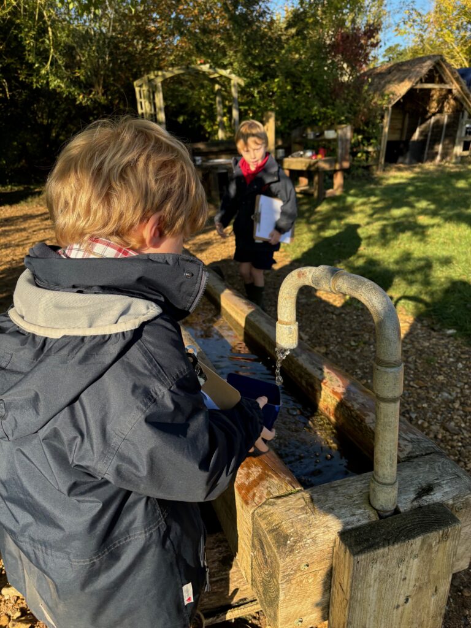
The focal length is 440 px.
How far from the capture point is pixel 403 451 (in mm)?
1787

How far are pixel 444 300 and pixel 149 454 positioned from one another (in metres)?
4.19

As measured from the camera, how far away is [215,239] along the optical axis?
297 inches

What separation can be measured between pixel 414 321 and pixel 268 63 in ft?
32.0

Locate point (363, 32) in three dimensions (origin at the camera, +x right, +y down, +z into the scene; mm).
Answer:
(3597, -7909, 12367)

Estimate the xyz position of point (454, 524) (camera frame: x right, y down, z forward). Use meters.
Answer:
(0.67, 0.64, 1.35)

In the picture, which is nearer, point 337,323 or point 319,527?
point 319,527

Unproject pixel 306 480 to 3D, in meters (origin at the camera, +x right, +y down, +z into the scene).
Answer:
(0.37, 0.87, 2.30)

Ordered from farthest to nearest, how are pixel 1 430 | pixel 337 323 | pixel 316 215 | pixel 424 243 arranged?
pixel 316 215 → pixel 424 243 → pixel 337 323 → pixel 1 430

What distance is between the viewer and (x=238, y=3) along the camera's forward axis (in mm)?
11172

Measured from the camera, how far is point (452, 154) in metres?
15.6

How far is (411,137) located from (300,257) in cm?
1252

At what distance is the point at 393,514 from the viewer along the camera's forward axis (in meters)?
1.46

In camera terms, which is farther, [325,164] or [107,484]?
[325,164]

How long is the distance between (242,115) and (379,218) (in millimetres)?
6282

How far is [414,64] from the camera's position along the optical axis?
1306cm

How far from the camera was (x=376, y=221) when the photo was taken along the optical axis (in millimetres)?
7512

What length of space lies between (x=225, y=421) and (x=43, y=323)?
1.82 ft

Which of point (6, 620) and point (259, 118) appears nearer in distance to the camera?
point (6, 620)

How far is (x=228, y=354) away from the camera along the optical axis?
3.42 m

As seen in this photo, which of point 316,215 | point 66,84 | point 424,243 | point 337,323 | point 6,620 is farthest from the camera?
point 66,84

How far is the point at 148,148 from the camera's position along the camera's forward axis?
1195mm

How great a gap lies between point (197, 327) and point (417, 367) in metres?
1.86
